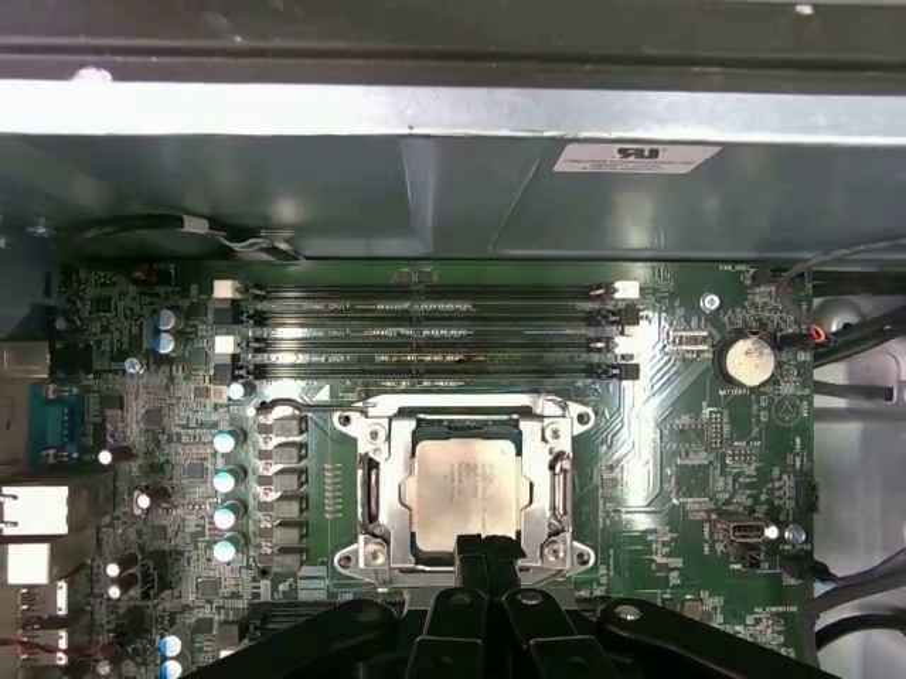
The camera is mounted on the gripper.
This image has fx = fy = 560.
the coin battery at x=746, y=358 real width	2.3 cm
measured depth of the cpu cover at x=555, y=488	21.8 cm
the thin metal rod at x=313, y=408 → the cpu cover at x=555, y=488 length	9.9 cm
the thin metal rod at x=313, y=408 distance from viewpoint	22.0 cm
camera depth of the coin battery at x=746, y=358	22.1 cm
